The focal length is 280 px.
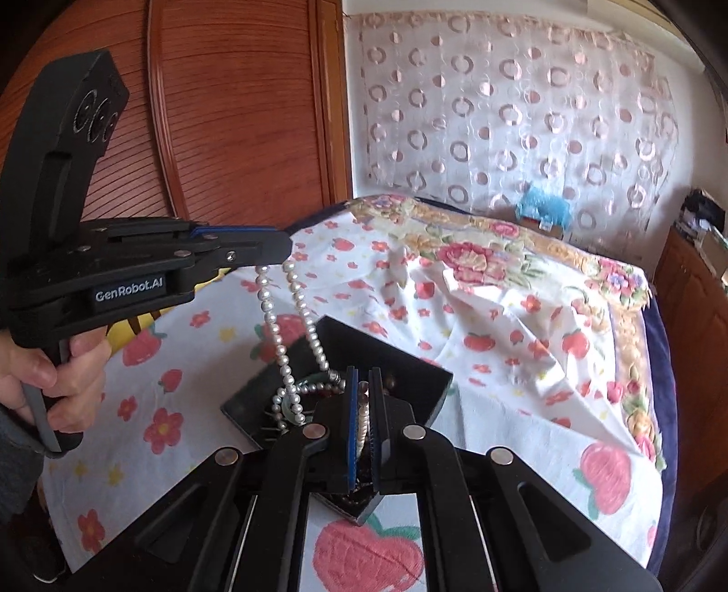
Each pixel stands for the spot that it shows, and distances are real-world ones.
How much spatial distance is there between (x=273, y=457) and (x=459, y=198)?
206.7 centimetres

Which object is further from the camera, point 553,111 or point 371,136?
point 371,136

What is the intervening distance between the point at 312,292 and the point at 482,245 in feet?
2.384

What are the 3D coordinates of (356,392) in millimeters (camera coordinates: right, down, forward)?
(-2, 33, 106)

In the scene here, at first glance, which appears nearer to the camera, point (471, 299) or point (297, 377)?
point (297, 377)

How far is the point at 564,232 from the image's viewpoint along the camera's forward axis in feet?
4.549

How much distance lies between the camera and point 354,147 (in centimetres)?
200.1

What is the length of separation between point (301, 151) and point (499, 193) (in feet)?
4.397

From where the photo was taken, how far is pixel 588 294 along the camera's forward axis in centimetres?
76.3

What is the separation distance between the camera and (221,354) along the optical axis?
299 millimetres

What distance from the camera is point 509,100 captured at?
1201mm

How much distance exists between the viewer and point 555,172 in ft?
4.352

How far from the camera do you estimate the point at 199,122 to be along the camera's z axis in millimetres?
618

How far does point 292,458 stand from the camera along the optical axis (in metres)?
0.067

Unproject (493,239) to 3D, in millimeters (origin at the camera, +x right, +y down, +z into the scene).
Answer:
(544, -282, 1048)

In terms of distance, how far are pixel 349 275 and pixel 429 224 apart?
0.526m

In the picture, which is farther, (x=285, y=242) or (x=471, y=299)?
(x=471, y=299)
